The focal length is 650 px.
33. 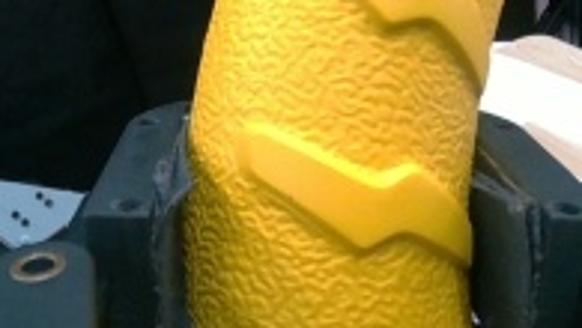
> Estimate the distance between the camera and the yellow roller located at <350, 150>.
7.9 cm
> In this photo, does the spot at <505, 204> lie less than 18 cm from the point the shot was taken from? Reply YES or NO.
YES
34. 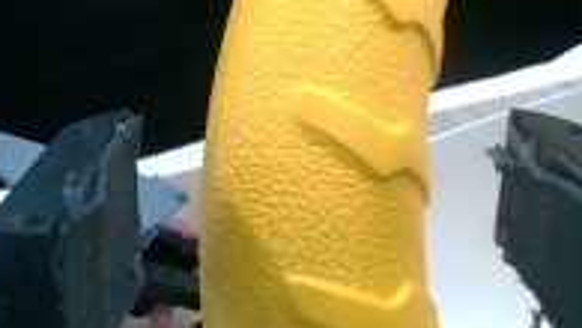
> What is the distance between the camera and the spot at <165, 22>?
123.8 cm
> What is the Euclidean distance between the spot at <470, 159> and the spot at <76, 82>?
110.0 cm
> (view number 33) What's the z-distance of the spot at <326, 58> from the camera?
7.8 cm
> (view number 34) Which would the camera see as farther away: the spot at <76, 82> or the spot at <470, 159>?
the spot at <76, 82>
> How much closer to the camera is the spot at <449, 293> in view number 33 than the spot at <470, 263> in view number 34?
22.3 cm
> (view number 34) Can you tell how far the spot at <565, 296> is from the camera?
8.9 cm
